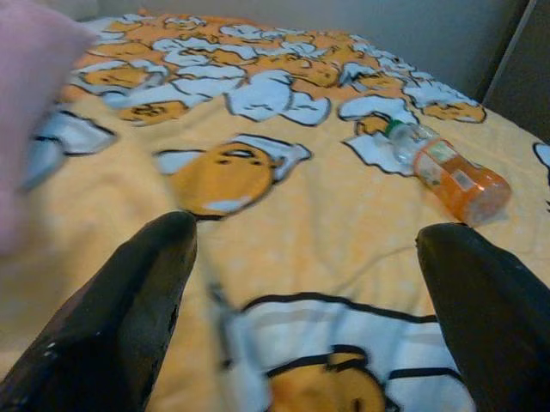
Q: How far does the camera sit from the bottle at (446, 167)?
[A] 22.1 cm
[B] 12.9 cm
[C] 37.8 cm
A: C
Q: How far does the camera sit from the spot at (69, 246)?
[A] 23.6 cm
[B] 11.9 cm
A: A
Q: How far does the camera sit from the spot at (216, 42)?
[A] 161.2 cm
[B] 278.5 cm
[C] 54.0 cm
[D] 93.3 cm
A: D
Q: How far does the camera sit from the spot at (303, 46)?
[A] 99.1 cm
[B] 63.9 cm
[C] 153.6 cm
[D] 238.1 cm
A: A
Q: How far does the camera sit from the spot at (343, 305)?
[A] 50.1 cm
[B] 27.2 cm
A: B
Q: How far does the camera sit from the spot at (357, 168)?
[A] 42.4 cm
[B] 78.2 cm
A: A
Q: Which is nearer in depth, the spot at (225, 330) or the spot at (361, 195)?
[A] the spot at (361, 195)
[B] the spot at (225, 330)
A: B
